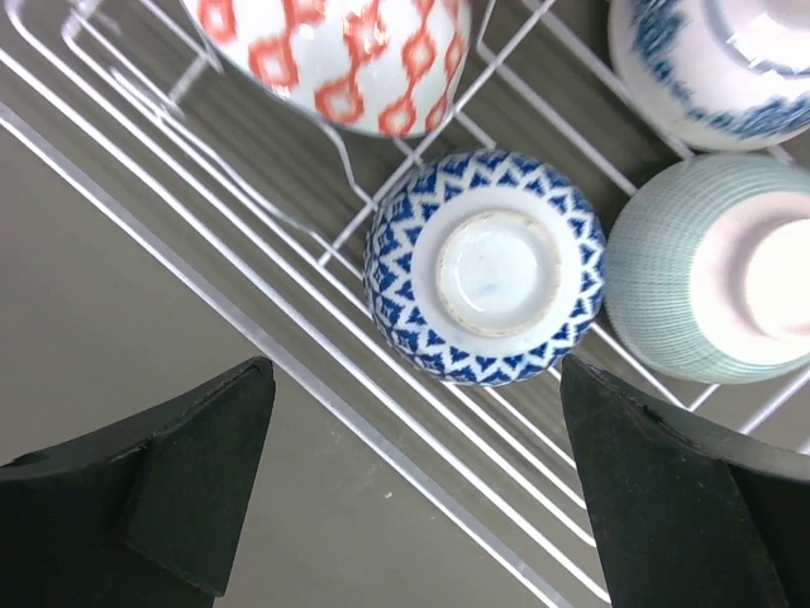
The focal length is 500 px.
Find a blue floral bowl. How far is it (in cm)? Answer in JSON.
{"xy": [485, 272], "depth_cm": 19.1}
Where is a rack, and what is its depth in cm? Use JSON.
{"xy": [508, 452], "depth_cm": 28.4}
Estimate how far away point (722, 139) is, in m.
0.218
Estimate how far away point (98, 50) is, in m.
0.268
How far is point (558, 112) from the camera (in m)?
0.258
